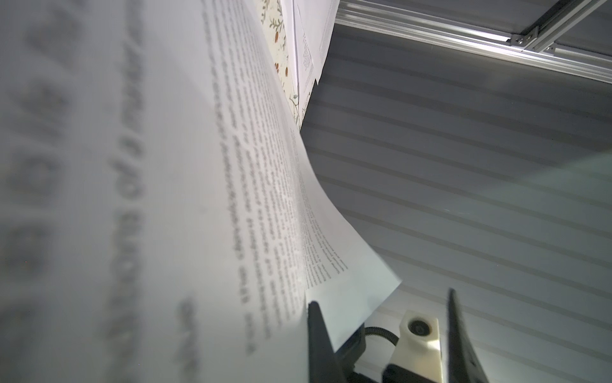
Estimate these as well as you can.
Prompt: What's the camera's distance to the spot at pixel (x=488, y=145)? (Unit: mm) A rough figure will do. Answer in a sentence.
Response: It's roughly 484 mm from the lens.

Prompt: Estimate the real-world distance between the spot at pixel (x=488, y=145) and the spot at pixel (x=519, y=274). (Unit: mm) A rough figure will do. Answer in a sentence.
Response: I get 264 mm.

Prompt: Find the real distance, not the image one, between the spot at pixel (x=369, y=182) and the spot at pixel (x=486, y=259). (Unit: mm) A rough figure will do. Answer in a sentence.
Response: I'd say 285 mm.

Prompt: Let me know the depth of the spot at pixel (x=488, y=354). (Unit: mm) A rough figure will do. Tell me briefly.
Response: 428 mm.

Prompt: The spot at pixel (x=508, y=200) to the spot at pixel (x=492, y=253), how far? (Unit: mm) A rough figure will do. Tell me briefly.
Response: Straight line: 113 mm.

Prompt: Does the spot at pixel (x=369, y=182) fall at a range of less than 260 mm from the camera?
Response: No.

